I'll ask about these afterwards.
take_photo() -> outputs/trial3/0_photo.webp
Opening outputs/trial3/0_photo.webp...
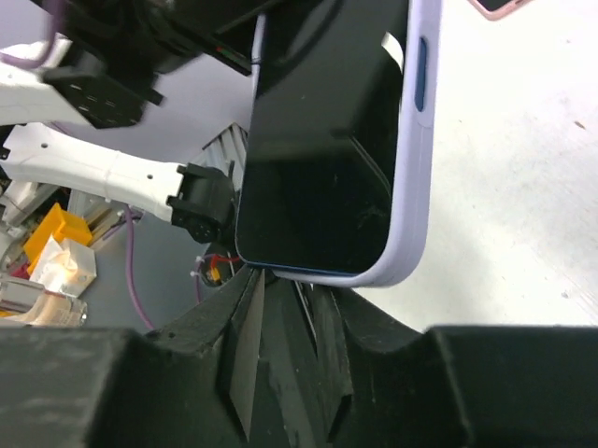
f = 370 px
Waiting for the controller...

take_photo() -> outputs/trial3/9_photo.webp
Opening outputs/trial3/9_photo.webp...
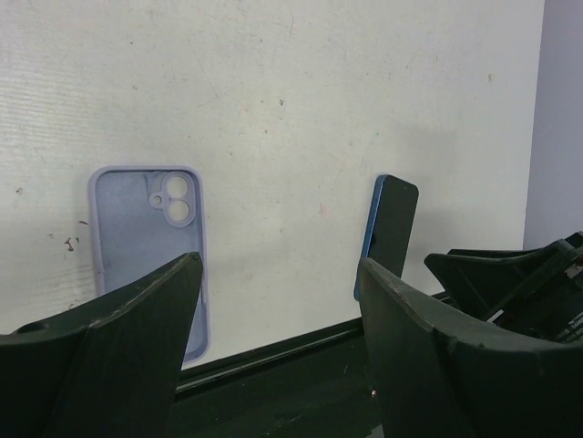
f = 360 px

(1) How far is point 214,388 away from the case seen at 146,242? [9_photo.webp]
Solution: about 14.2 cm
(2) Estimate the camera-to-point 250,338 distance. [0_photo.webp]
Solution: about 10.1 cm
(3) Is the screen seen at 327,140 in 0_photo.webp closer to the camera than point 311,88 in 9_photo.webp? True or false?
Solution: true
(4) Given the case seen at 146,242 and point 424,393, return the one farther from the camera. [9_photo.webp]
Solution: the case seen at 146,242
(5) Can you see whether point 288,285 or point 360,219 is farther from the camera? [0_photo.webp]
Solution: point 288,285
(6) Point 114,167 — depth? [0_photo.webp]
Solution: about 44.0 cm
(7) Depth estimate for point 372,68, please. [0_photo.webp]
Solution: about 9.9 cm
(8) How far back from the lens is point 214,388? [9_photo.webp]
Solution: about 30.5 cm
